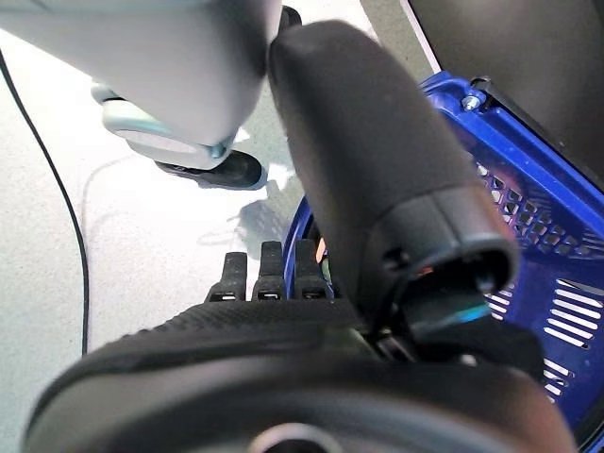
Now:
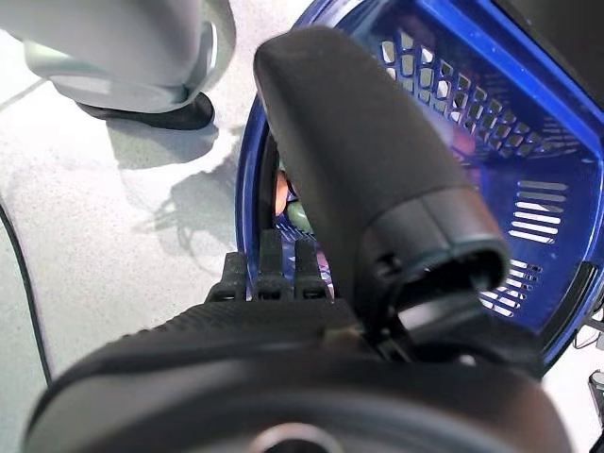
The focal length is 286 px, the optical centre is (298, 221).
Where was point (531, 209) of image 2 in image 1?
[568, 309]
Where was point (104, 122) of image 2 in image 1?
[176, 179]
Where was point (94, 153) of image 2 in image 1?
[161, 200]
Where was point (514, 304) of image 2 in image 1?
hidden
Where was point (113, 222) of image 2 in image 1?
[165, 259]
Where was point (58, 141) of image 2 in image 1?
[136, 188]
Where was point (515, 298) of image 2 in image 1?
hidden
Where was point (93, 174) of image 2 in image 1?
[157, 217]
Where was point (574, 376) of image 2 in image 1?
out of view
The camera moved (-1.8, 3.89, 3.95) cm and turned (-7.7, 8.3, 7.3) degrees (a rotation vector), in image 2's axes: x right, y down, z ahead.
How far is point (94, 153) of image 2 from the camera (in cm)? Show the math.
Match in image 1: (161, 200)
Lens distortion: small
Without the rotation = (161, 200) rotated by (7.7, -8.3, -7.3) degrees = (99, 180)
Shift in y = 180 - 153 = 27 px
Pixels from centre = 180 - 221 = -41 px
Depth = (focal length · move down - pixels from centre · move ahead) / shift = (286 · 3.89 - (-41) · 3.95) / 27 = (1112.54 - (-161.95)) / 27 = 1274.49 / 27 = 47.2 cm
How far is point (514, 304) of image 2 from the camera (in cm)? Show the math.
Match in image 1: hidden, so can't triangulate
Depth ≈ 40.8 cm
